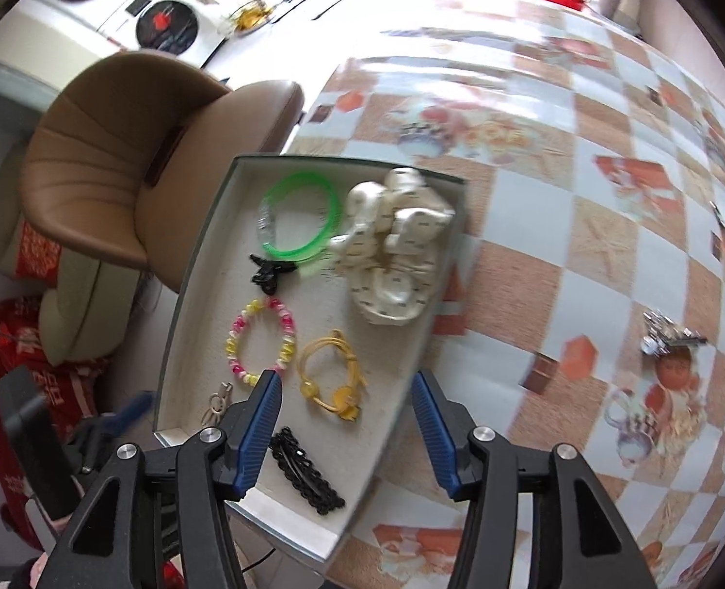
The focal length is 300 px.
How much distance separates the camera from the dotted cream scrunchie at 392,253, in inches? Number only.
7.2

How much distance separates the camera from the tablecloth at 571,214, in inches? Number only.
7.1

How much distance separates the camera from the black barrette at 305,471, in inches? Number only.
7.7

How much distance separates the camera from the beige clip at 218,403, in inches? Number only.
9.2

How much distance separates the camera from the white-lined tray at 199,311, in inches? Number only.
10.0

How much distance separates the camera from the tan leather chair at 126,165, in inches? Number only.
21.8

